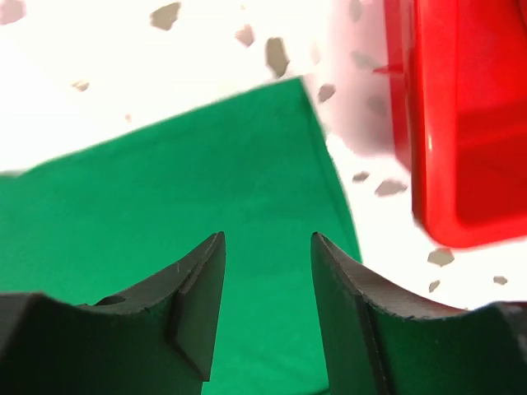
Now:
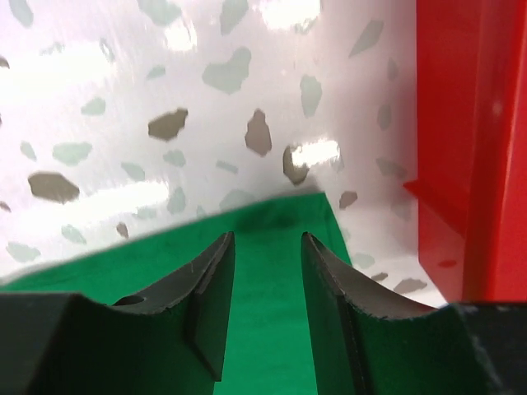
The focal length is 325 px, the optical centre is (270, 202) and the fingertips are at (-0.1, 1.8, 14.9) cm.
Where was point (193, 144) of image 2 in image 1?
[186, 34]
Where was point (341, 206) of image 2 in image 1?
[320, 100]
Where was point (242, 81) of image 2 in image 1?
out of view
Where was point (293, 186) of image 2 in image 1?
[275, 77]
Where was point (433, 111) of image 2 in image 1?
out of view
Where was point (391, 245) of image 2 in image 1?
[368, 141]
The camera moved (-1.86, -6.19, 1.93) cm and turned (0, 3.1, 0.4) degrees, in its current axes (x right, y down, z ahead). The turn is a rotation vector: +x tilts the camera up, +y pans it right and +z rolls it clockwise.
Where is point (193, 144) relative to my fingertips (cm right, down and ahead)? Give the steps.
Same point in image 1: (186, 34)
Lens distortion: small
With the camera's turn undone = (186, 34) rotated by (0, -3.1, -0.4) degrees = (166, 32)
Disparity in y = 32 − 144 = -112 px
Pixels from centre = 32 − 202 = -170 px
Depth = (focal length × move down − pixels from centre × move ahead) / disparity = (325 × (-6.19) − (-170) × 1.93) / (-112) = (-2011.75 − (-328.1)) / (-112) = -1683.65 / (-112) = 15.0 cm
Right of the camera = (x − centre x) × depth / focal length = (193 − 270) × 15.0 / 325 = -3.6 cm
Down from the camera = (y − centre y) × depth / focal length = (144 − 202) × 15.0 / 325 = -2.7 cm
From the fingertips = (right, down, depth) − fingertips = (-3.6, -2.7, 15.0) − (-0.1, 1.8, 14.9) = (-3.5, -4.5, 0.1) cm
Between the fingers? no
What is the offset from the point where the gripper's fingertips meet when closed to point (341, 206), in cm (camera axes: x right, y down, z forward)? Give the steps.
Same point in image 1: (320, 100)
Lens distortion: small
With the camera's turn undone = (320, 100) rotated by (0, -3.1, -0.4) degrees = (301, 100)
Disparity in y = 100 − 206 = -106 px
Pixels from centre = 100 − 202 = -102 px
Depth = (focal length × move down − pixels from centre × move ahead) / disparity = (325 × (-6.19) − (-102) × 1.93) / (-106) = (-2011.75 − (-196.86)) / (-106) = -1814.89 / (-106) = 17.1 cm
Right of the camera = (x − centre x) × depth / focal length = (341 − 270) × 17.1 / 325 = 3.7 cm
Down from the camera = (y − centre y) × depth / focal length = (206 − 202) × 17.1 / 325 = 0.2 cm
From the fingertips = (right, down, depth) − fingertips = (3.7, 0.2, 17.1) − (-0.1, 1.8, 14.9) = (3.8, -1.6, 2.2) cm
Between the fingers? no
